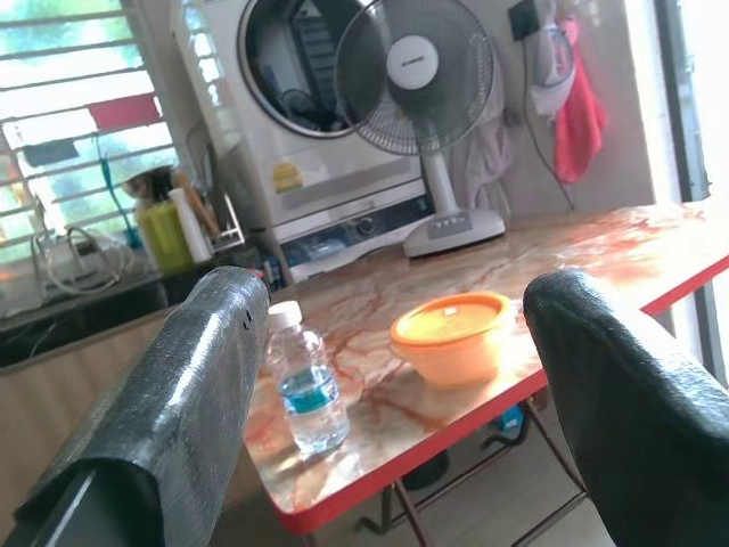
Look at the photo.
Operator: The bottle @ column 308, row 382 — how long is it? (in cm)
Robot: 14.4
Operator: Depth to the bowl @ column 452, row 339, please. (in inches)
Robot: 16.9
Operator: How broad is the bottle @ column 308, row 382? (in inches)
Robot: 2.0
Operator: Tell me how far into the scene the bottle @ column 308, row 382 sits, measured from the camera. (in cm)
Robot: 41.4
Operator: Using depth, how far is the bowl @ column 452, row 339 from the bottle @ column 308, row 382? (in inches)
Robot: 5.5
